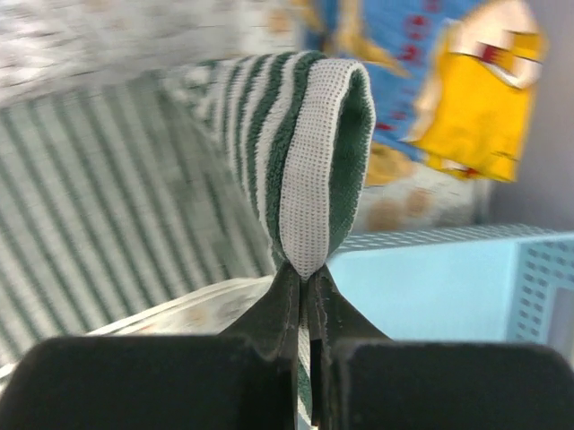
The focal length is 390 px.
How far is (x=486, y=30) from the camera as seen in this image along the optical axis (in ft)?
1.045

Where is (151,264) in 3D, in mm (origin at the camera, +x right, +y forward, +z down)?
(-108, 314, 40)

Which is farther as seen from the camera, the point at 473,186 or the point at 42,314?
the point at 473,186

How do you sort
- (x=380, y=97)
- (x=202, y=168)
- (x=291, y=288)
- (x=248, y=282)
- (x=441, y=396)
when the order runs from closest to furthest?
(x=441, y=396), (x=291, y=288), (x=380, y=97), (x=202, y=168), (x=248, y=282)

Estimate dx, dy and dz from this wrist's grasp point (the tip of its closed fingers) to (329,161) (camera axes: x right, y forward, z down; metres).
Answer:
(0.006, -0.031, -0.035)

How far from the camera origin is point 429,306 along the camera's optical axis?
0.409 m

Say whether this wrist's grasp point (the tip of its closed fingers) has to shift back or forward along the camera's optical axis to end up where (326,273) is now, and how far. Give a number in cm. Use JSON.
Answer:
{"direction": "back", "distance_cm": 2.6}

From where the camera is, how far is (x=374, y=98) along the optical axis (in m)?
0.280

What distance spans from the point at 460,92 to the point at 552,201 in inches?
6.74

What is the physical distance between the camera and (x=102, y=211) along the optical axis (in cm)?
29.6

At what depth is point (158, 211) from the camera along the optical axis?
0.308m

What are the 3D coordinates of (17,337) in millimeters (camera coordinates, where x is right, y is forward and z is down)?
(-199, 294, 91)

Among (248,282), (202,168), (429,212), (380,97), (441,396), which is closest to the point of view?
(441,396)

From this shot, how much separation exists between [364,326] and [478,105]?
0.322 meters

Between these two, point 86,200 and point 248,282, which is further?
point 248,282

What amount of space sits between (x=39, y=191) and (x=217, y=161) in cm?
12.6

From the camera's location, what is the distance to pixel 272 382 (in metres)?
0.048

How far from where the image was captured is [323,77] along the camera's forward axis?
0.384 feet

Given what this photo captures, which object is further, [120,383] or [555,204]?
[555,204]

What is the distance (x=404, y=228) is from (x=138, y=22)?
0.287m

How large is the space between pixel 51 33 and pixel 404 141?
269mm

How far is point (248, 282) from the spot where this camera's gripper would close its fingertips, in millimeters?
202

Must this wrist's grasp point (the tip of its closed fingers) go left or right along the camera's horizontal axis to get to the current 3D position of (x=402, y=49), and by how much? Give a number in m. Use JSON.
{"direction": "right", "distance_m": 0.079}

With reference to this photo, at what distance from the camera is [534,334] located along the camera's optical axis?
41.3 cm

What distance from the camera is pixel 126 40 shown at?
279 mm

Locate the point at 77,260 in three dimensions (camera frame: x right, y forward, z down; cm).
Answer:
(-15.6, 29.7, 3.4)

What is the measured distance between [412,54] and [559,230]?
25.4 cm
